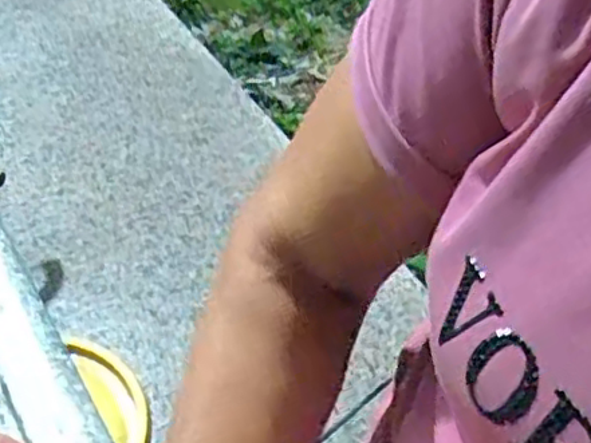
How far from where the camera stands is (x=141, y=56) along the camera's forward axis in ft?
6.666

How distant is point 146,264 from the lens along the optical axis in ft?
5.447

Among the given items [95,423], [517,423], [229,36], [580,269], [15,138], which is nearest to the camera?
[580,269]

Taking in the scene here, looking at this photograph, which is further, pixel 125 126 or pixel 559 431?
pixel 125 126

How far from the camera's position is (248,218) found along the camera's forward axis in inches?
14.23

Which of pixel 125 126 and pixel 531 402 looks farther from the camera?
pixel 125 126

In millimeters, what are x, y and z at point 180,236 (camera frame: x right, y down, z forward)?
(-259, 33, 1716)

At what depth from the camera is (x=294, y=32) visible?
2.629m

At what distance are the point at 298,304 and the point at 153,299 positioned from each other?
1270mm

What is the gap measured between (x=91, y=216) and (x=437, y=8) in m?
1.568

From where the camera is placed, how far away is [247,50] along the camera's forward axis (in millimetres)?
2553

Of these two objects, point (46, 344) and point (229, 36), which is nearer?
point (46, 344)

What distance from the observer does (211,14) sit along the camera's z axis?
2.634m

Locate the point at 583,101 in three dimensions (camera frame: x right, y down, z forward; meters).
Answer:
(0.072, -0.030, 0.204)

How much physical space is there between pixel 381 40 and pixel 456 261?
0.296 ft

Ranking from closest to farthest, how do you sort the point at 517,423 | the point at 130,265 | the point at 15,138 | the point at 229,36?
the point at 517,423, the point at 130,265, the point at 15,138, the point at 229,36

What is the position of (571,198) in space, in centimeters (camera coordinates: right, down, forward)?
(7.2, -0.6, 21.1)

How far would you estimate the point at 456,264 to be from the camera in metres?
0.250

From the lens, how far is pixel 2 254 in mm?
714

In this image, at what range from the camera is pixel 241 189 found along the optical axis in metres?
1.866

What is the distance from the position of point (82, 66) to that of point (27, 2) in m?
0.290

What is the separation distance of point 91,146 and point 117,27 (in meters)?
0.441

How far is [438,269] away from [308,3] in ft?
8.446
